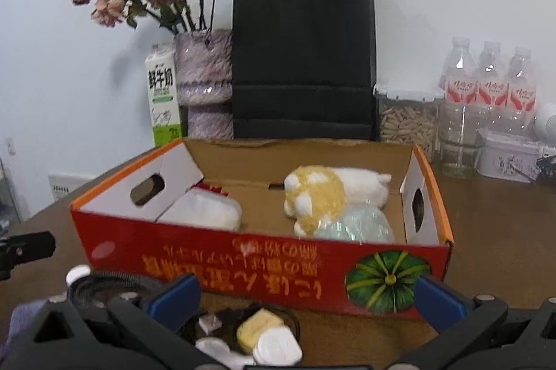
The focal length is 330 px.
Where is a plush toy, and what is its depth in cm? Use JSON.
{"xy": [319, 193], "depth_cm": 31.4}
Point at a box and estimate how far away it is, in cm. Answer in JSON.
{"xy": [262, 263], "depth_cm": 22.8}
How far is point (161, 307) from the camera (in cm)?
9.6
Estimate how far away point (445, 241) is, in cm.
20.2
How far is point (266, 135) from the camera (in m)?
0.596
